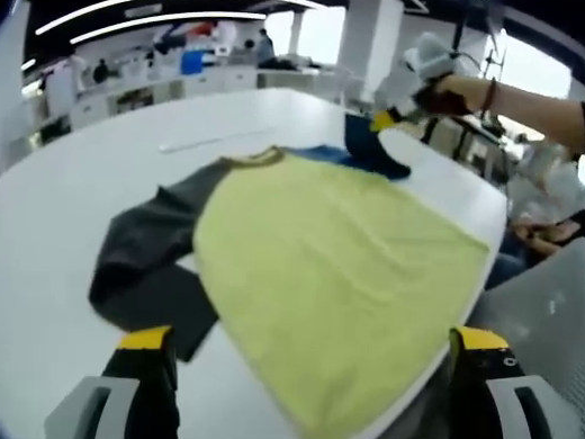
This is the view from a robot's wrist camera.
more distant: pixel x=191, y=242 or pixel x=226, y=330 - Pixel x=191, y=242
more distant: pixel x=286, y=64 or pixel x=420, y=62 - Pixel x=286, y=64
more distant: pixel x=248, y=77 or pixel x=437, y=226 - Pixel x=248, y=77
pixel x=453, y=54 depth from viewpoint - 9 in
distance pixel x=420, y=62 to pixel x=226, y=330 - 16 in
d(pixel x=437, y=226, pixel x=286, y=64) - 112 in
